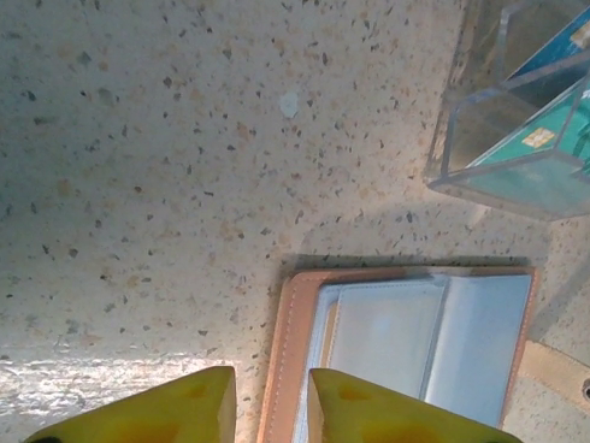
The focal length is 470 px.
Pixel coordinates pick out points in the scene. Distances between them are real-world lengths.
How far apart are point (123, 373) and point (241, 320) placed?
4.0cm

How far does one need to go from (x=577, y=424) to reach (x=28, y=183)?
0.375 m

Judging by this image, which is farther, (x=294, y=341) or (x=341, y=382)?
(x=294, y=341)

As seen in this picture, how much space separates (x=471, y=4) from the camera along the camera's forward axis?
185mm

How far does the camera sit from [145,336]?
0.443 ft

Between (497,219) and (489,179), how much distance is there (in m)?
0.046

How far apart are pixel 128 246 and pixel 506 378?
0.207m

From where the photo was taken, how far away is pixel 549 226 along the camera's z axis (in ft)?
0.840

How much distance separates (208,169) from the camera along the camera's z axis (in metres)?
0.136

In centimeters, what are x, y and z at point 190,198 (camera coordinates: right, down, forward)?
(-3.0, -0.7, 13.5)

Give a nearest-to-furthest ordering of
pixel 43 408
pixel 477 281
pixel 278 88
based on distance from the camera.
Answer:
pixel 43 408 → pixel 278 88 → pixel 477 281

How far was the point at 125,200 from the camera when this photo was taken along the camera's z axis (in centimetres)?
12.4

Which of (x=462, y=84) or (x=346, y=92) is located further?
(x=462, y=84)

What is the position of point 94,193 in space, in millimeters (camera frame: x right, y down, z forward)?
(-52, -7, 119)

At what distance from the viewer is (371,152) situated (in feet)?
0.563

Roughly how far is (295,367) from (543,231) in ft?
0.544

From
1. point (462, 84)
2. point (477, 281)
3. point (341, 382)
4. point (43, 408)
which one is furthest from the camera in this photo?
point (477, 281)

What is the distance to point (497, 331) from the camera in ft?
0.742

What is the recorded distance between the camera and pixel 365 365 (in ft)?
0.575

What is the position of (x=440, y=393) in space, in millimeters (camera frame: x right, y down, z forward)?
(64, 76, 212)

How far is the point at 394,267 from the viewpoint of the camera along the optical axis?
18.6cm

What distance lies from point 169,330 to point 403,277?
9.3 cm

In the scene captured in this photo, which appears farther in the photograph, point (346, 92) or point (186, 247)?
point (346, 92)
